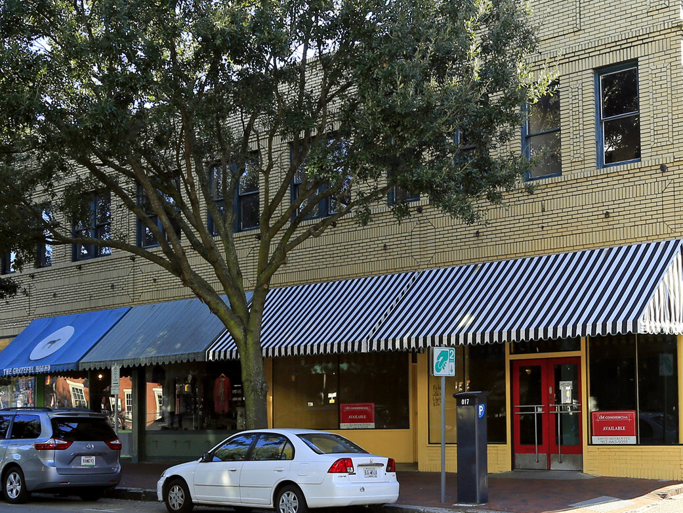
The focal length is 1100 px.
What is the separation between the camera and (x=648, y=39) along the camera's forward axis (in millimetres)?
18736

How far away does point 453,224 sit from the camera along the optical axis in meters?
21.7

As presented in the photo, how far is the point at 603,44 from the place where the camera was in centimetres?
1945

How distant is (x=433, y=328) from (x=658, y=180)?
15.6ft

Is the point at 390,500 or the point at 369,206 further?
the point at 369,206

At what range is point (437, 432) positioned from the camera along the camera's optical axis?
72.8 ft

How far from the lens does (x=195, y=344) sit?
2520cm

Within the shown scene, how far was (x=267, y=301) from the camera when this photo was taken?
25368 millimetres

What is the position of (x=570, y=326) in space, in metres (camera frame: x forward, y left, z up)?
(17.33, -3.65, -1.11)

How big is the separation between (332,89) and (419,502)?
27.8 ft

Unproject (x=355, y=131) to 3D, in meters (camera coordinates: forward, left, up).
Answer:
(17.32, -0.23, 1.98)

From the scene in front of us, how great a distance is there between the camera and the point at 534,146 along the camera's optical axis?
20553mm

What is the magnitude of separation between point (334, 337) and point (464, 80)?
640 cm

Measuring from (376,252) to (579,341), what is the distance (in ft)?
17.4

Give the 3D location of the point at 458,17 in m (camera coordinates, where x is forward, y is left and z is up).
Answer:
(17.30, -1.87, 3.81)

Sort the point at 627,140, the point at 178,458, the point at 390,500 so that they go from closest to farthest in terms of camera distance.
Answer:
the point at 390,500 < the point at 627,140 < the point at 178,458

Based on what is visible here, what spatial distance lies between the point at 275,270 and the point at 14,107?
217 inches

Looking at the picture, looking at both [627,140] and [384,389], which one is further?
[384,389]

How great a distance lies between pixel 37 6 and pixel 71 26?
81 cm

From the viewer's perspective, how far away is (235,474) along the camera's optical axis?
16.7 m

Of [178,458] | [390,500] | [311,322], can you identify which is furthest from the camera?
[178,458]

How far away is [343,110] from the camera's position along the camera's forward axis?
58.3ft

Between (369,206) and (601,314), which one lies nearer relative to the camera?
(601,314)
